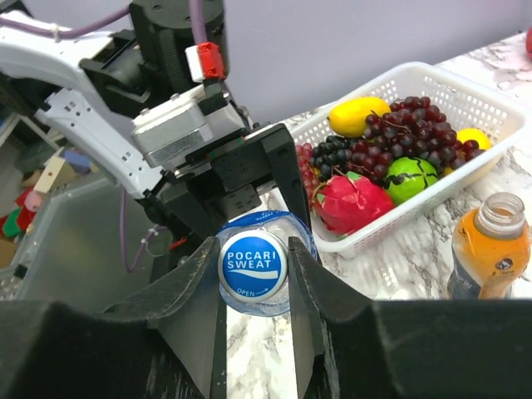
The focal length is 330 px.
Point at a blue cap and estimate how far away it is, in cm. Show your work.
Position in the image: (252, 261)
Edge pixels: (253, 230), (253, 302)
Span in the image = 302 - 230 = 72 px
True span ≈ 2.9 cm
Distance = focal length * true span / span in the image = 330 * 2.9 / 72 = 13.3 cm
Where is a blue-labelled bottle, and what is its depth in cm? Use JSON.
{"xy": [253, 240], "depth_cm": 13.2}
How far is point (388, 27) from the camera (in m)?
0.698
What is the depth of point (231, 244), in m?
0.133
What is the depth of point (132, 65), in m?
0.290
